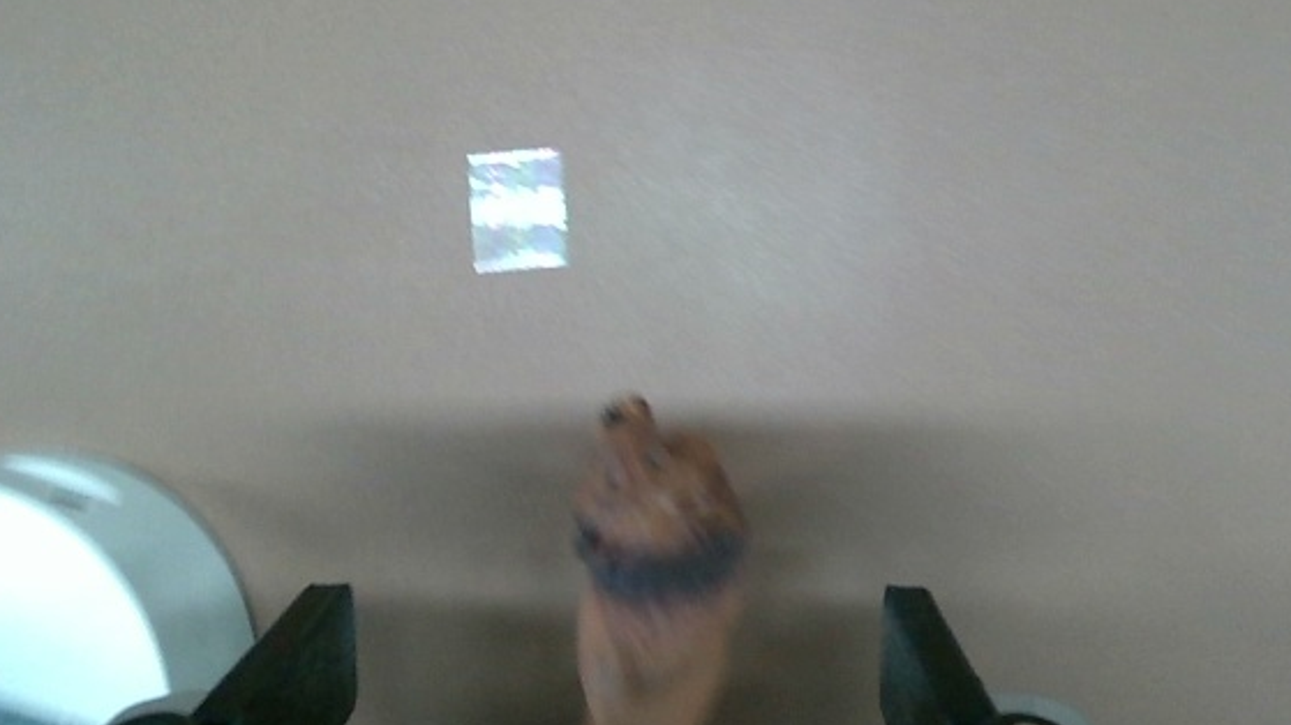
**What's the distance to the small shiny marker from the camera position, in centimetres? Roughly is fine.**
23 cm

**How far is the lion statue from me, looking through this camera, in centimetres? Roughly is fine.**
16 cm

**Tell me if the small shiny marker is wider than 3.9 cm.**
no

